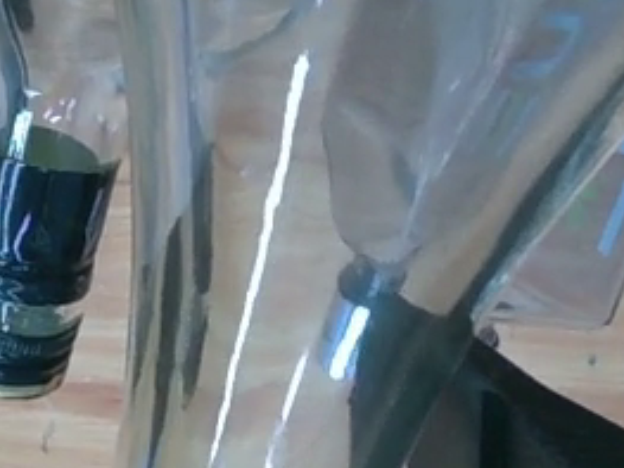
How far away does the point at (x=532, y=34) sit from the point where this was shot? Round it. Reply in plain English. The camera is 9 centimeters from the point at (x=532, y=34).
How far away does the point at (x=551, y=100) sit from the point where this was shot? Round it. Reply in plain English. The camera is 9 centimeters from the point at (x=551, y=100).
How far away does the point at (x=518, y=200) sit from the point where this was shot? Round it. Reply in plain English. The camera is 10 centimeters from the point at (x=518, y=200).
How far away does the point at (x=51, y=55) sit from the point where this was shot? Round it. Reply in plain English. The camera is 18 centimeters from the point at (x=51, y=55).
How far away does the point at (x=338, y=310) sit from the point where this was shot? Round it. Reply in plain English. The camera is 10 centimeters from the point at (x=338, y=310).
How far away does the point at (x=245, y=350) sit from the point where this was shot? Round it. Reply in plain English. The camera is 10 centimeters from the point at (x=245, y=350).
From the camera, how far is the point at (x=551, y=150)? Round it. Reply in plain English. 10 centimeters, roughly.
